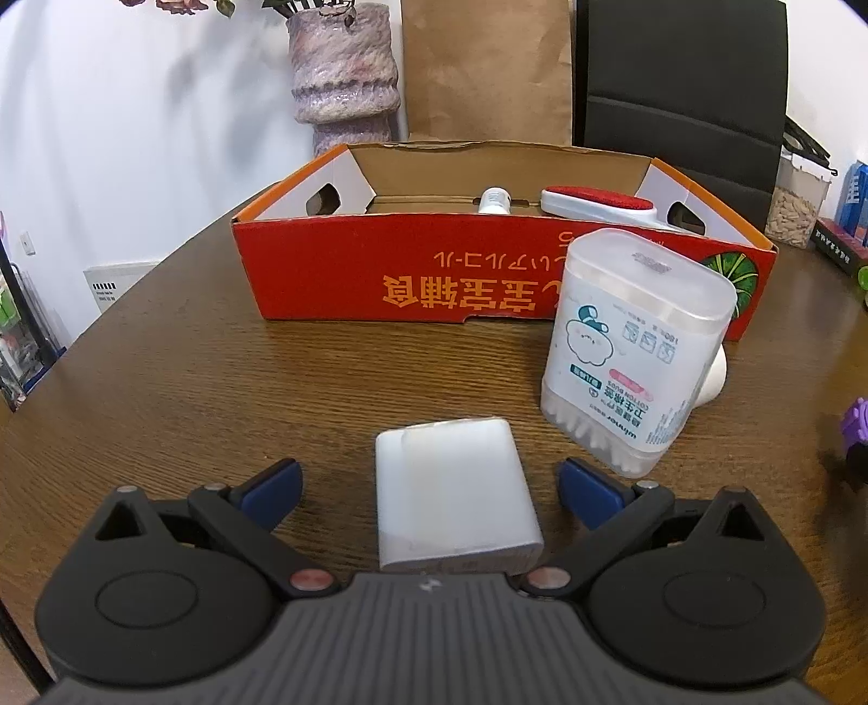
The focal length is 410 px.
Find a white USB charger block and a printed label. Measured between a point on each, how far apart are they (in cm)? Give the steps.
White USB charger block: pixel (453, 498), depth ≈ 12.0 cm
Printed label: pixel (622, 365), depth ≈ 13.1 cm
Gap across the image ≈ 7.2 cm
Depth gap = 13.1 − 12.0 = 1.1 cm
Distance = √(gap across the image² + depth gap²) = √(7.2² + 1.1²) = 7.3 cm
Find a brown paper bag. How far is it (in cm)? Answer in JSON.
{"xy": [486, 67], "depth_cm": 37.2}
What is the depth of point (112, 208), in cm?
66.7
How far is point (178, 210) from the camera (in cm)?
64.9
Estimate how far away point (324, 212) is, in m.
0.307
